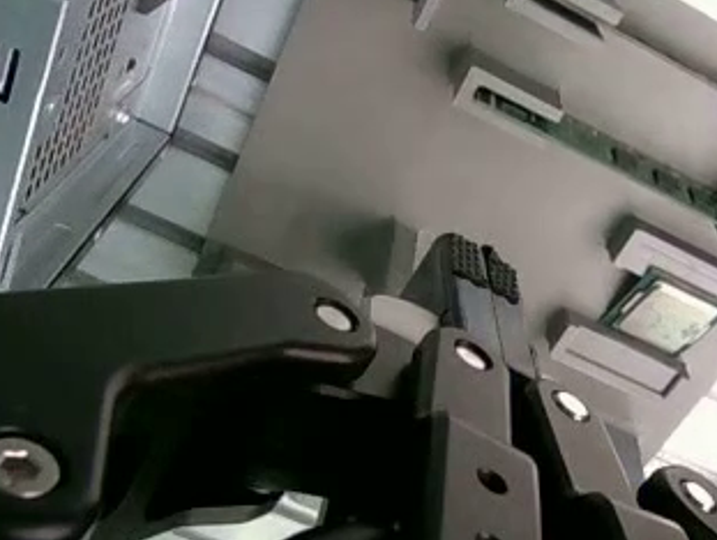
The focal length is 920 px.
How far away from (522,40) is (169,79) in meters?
0.127

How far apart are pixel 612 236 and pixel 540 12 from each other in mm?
97

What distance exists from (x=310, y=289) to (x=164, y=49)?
0.782 feet

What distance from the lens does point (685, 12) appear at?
0.314 metres

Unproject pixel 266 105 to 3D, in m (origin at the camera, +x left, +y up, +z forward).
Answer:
(0.034, 0.060, 0.347)

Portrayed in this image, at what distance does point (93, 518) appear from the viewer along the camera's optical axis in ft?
0.238

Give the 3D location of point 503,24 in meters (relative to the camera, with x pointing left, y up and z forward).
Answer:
(-0.050, 0.084, 0.321)

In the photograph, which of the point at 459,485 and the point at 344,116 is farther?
the point at 344,116

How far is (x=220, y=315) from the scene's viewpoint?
4.10 inches

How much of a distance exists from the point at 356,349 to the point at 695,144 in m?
0.258

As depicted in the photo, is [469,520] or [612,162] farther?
[612,162]

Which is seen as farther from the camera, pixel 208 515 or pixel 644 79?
pixel 644 79

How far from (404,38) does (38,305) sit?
0.256 m

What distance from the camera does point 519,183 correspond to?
0.346m

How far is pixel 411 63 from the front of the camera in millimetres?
331

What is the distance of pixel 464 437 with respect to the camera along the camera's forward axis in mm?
99

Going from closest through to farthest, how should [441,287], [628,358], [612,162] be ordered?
1. [441,287]
2. [612,162]
3. [628,358]

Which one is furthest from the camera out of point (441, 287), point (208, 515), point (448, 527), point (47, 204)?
point (47, 204)

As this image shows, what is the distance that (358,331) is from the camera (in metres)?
0.115

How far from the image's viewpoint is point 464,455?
0.313ft

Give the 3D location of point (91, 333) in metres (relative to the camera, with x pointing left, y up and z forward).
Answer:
(0.026, -0.006, 0.091)

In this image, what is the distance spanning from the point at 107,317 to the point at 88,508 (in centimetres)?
2.7

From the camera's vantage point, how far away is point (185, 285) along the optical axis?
0.107m
